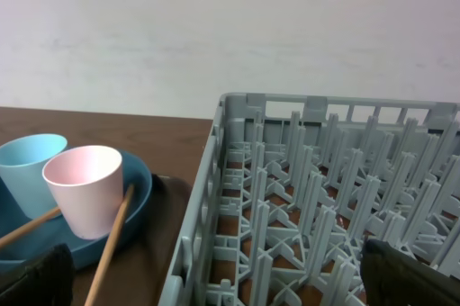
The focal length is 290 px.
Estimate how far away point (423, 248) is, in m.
0.303
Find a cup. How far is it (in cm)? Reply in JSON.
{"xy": [84, 171], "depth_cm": 32.8}
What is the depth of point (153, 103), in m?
0.629
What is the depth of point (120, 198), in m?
0.310
